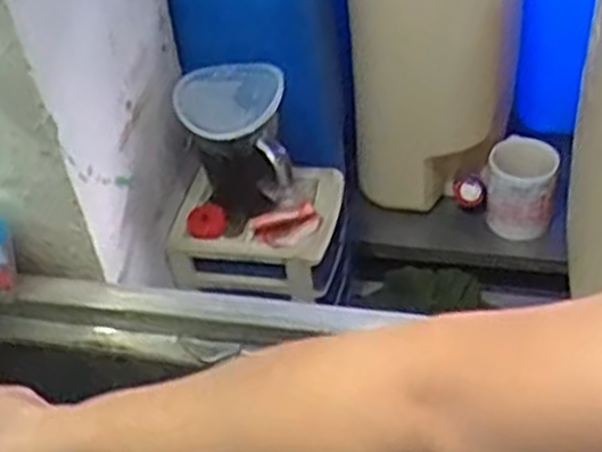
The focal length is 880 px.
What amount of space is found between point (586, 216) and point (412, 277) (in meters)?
0.215

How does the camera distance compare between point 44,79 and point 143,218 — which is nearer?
point 44,79

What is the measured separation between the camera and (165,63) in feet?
2.876

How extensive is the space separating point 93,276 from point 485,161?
0.553 metres

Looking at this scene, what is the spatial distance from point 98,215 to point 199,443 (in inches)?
13.44

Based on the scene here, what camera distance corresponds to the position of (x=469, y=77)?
1.121 metres

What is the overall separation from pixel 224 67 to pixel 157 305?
294mm

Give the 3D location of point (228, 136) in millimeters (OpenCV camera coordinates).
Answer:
(-69, -86, 835)

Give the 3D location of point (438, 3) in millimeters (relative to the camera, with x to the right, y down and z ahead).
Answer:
(162, -261, 1024)

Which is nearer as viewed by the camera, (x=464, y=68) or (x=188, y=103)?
(x=188, y=103)

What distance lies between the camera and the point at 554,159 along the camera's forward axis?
105.6 cm

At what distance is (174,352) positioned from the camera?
0.714m

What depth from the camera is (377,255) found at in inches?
44.43

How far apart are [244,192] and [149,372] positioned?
235mm

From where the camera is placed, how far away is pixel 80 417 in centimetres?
49.4

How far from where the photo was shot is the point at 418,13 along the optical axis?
40.89 inches

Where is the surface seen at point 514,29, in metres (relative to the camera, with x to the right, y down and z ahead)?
(0.262, -0.241, 1.064)

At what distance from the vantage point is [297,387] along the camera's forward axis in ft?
1.436

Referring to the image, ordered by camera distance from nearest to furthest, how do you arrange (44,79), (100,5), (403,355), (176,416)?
(403,355), (176,416), (44,79), (100,5)

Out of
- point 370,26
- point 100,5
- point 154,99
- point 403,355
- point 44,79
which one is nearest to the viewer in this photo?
point 403,355

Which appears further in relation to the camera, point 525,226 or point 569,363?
point 525,226

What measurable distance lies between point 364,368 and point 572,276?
0.754 m

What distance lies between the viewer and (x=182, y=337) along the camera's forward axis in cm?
71.3
